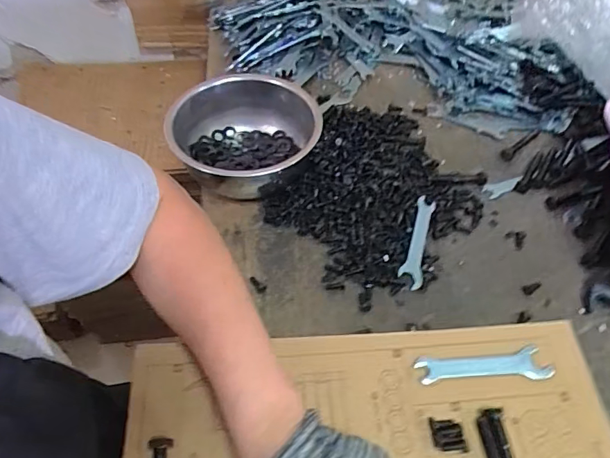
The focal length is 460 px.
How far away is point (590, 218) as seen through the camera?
0.530 meters

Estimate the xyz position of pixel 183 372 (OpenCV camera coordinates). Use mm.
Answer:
(-99, 116, 374)

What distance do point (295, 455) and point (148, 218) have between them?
0.623ft

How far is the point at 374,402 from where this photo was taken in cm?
37.1

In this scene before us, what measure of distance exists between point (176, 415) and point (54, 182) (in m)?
0.197

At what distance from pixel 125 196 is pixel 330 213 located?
0.835ft

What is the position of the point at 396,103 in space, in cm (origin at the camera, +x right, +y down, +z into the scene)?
(12.9, -17.8, 65.2)

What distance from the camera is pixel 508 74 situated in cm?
66.3

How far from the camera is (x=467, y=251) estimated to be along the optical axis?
50.2 cm

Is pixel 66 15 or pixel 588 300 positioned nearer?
pixel 588 300

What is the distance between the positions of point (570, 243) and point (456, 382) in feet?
0.802

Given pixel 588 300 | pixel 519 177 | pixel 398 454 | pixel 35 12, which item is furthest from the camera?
pixel 35 12

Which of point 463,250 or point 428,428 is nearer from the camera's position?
point 428,428

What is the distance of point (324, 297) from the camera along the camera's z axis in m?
0.465

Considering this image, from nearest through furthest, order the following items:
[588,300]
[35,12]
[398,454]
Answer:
[398,454] < [588,300] < [35,12]

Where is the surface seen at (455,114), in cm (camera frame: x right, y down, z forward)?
(20.9, -15.8, 64.0)

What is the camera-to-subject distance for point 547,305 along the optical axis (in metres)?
0.462

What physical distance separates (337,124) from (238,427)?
404 mm

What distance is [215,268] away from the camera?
1.123 feet

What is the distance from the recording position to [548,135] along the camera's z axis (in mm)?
627

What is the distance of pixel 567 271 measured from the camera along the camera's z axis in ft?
1.609

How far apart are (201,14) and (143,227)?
61.2 cm

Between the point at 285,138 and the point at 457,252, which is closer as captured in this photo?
the point at 457,252
